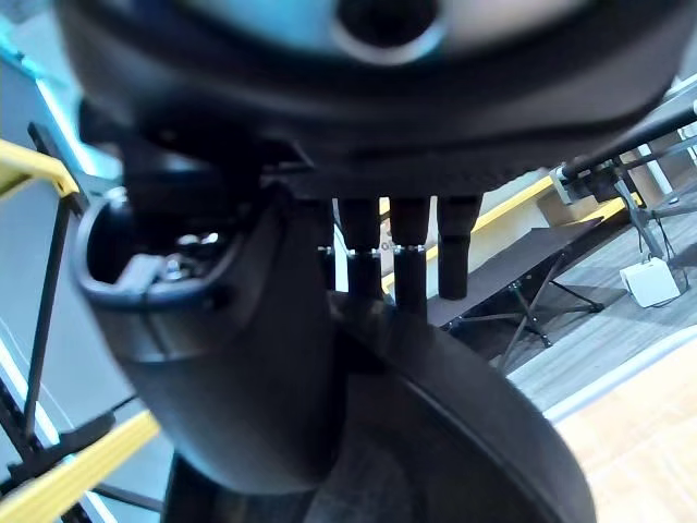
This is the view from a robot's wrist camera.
In this picture, how far from the camera is the housing at (445, 435)?
Answer:
Depth: 73 millimeters.
In this picture, how far from the camera is point (425, 400)?
Answer:
Depth: 74 millimeters.
In this picture, how far from the camera is point (301, 226)?
Answer:
Depth: 63 millimeters.
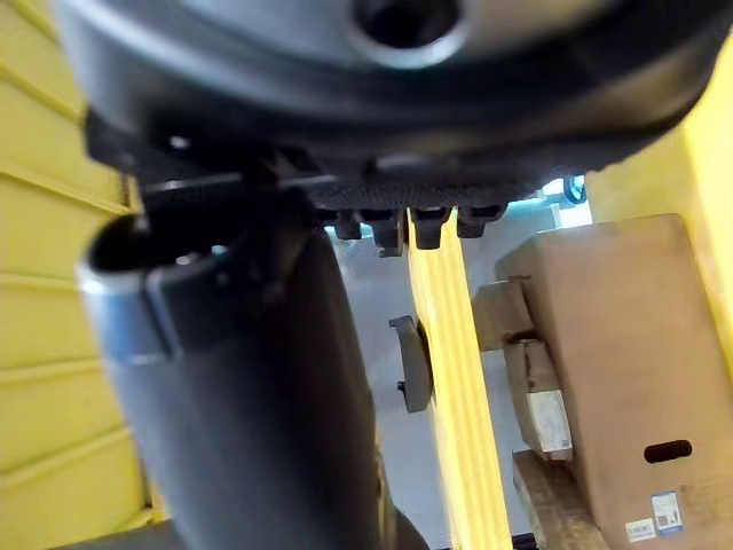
In this picture, how far from the camera is point (700, 54)?
Answer:
Depth: 52 millimeters.
In this picture, how far from the camera is point (463, 174)?
Answer:
Depth: 68 millimeters.
In this picture, how far from the camera is point (349, 501)?
Answer:
Depth: 64 millimeters.
